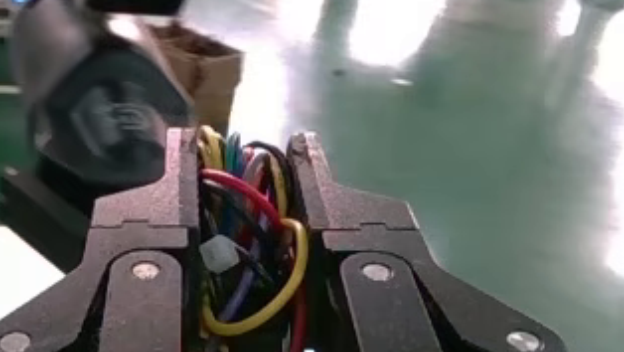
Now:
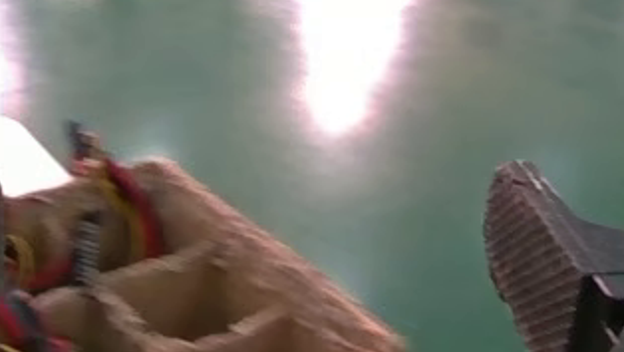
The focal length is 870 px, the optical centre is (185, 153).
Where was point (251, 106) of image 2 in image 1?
[544, 246]
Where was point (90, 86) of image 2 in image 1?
[376, 183]
